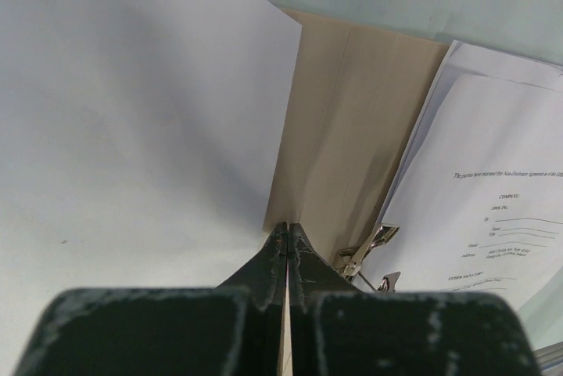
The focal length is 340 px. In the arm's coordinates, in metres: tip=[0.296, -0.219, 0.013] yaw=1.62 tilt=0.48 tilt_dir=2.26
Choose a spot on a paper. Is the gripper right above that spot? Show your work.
Paper: pixel (124, 94)
Going straight down, the gripper lands at: (287, 230)
Gap right in the picture ~ -0.050 m
Gap up in the picture ~ 0.069 m
Picture right, in the arm's axes = (cos(yaw), sin(yaw)) = (cos(1.62), sin(1.62)) = (-0.049, 0.999)
Picture up, in the arm's axes = (-sin(yaw), cos(yaw)) = (-0.999, -0.049)
Move = gap right * picture right + gap up * picture up = -0.050 * (-0.049, 0.999) + 0.069 * (-0.999, -0.049) = (-0.066, -0.053) m
Goal = tip + move = (0.296, -0.219) + (-0.066, -0.053) = (0.230, -0.272) m
Distance to move = sqrt((-0.066)**2 + (-0.053)**2) = 0.085 m
Lined up (within 0.02 m)? 0.085 >= 0.02, so no
